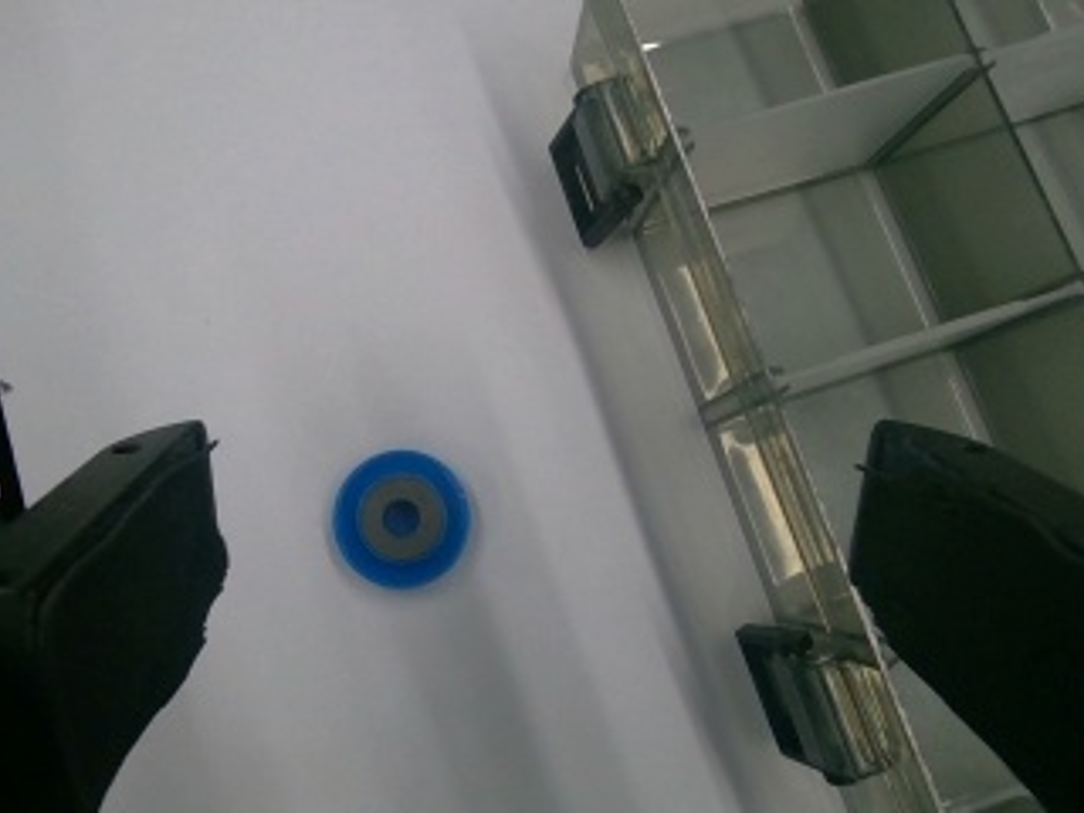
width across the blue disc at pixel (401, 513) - 2.9 centimeters.
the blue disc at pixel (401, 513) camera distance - 16.0 centimeters.
